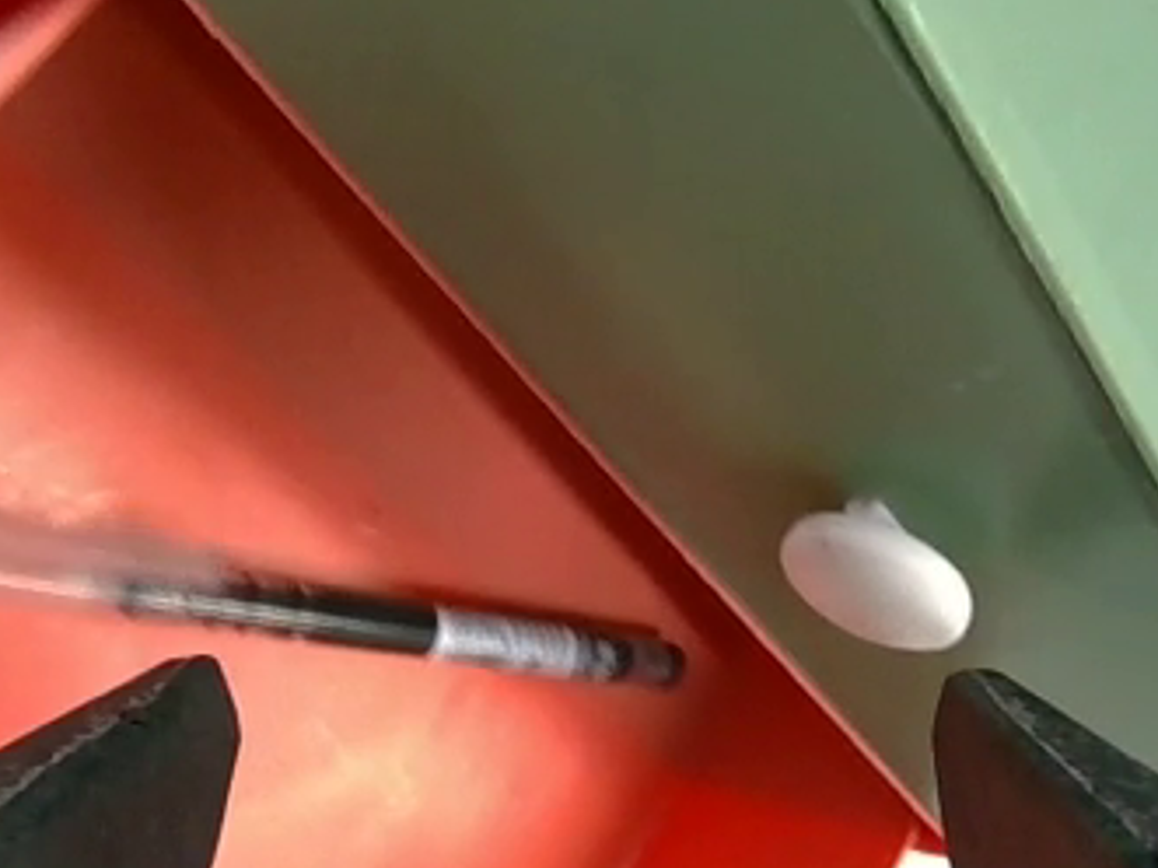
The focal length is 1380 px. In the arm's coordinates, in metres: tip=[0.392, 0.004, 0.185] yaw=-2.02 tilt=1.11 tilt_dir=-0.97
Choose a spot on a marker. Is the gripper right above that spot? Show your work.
Marker: pixel (120, 572)
Where the gripper would land: (197, 652)
Error right in the image ≈ -0.013 m
Error up in the image ≈ 0.013 m
Image right, in the arm's axes = (cos(yaw), sin(yaw)) = (cos(-2.02), sin(-2.02)) = (-0.434, -0.901)
Image up, in the arm's axes = (-sin(yaw), cos(yaw)) = (0.901, -0.434)
Move = error right × image right + error up × image up = -0.013 × (-0.434, -0.901) + 0.013 × (0.901, -0.434) = (0.017, 0.006) m
Goal = tip + move = (0.392, 0.004) + (0.017, 0.006) = (0.409, 0.010) m
Distance to move = √(0.017² + 0.006²) = 0.018 m
Lined up (within 0.02 m)? 0.018 < 0.02, so yes
